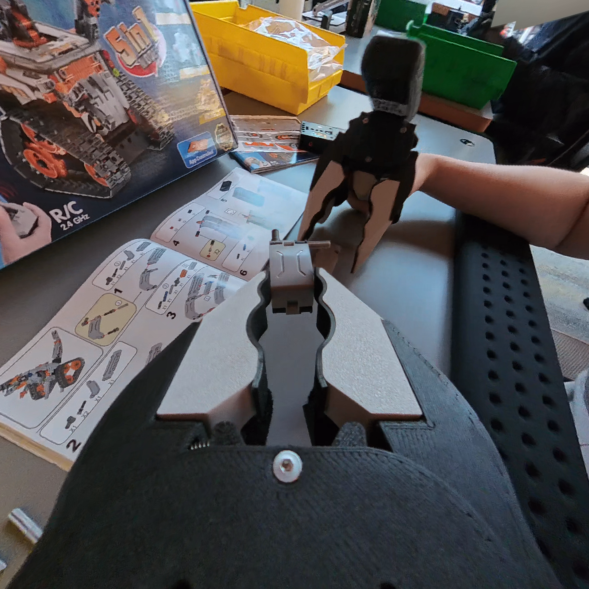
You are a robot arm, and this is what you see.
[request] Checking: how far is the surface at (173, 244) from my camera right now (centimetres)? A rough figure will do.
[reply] about 26 cm
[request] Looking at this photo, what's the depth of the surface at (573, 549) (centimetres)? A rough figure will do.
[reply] about 16 cm
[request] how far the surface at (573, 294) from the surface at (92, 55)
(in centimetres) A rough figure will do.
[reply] about 217 cm
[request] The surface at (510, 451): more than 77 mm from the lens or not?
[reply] yes
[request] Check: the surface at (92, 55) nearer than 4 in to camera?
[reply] no
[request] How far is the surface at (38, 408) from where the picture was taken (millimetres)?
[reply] about 168 mm
